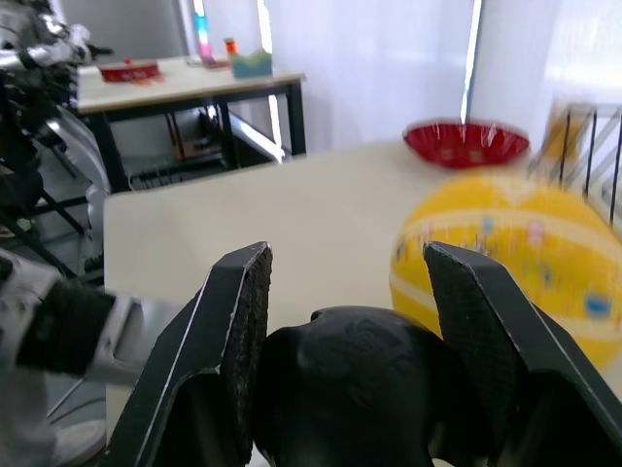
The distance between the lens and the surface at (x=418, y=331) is 7.8 cm.
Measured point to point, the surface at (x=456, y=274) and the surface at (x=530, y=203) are 20.6 cm apart.
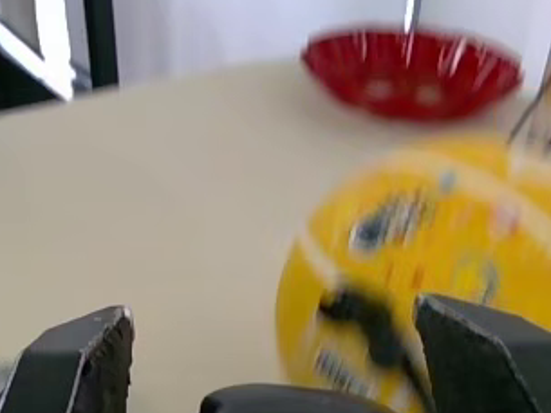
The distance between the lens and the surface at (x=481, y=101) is 77.4 cm.
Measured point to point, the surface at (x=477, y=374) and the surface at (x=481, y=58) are 86.4 cm apart.
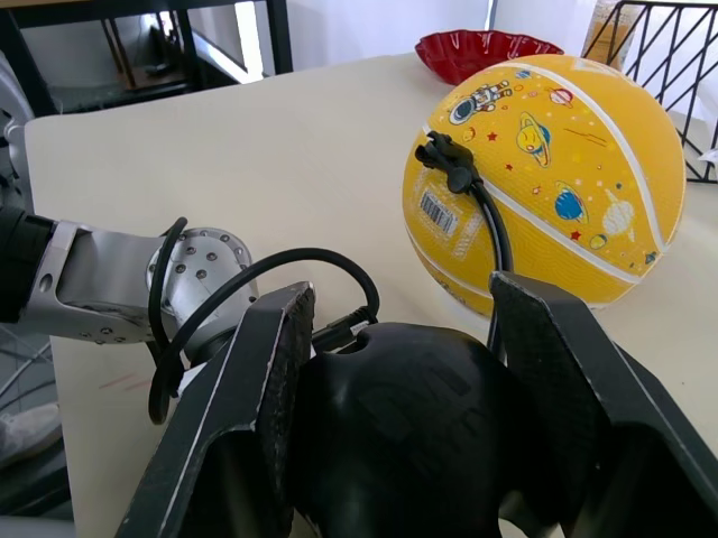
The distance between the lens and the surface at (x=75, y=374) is 30.1 cm.
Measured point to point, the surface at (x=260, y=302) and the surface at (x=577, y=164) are 19.0 cm apart.
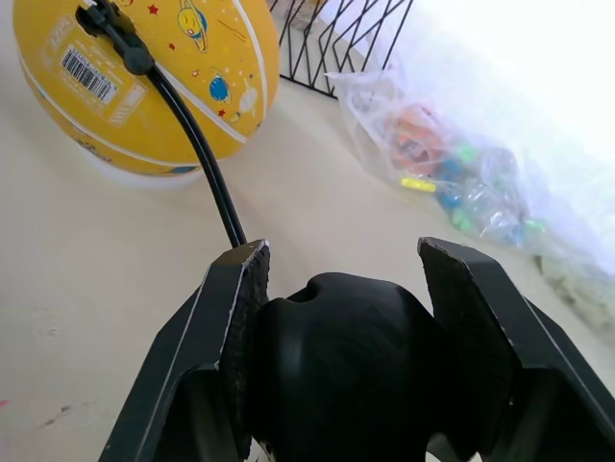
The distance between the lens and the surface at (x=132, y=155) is 24.5 cm.
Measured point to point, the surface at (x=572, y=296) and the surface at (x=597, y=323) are 4.1 cm apart.
